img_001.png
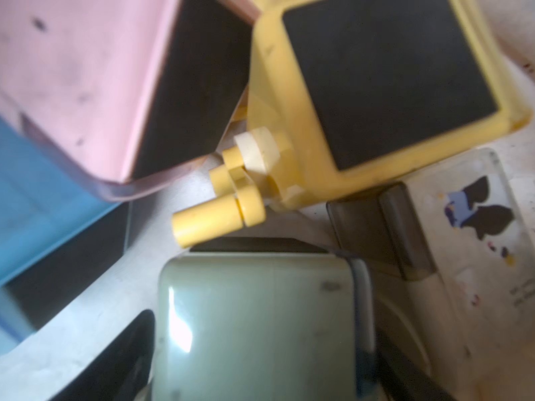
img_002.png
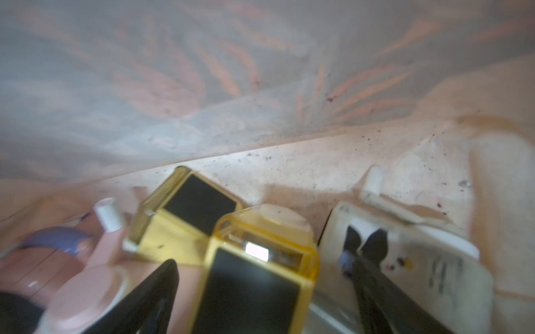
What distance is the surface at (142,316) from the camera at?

It's roughly 7 centimetres from the lens.

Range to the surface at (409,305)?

Approximately 6 centimetres.

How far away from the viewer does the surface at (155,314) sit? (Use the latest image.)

The surface at (155,314) sits about 8 centimetres away.

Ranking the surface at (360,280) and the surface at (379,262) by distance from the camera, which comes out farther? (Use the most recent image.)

My answer is the surface at (379,262).

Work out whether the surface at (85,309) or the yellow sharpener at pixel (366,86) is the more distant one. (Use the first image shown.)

It's the surface at (85,309).

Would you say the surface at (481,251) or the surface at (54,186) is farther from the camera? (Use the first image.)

the surface at (481,251)

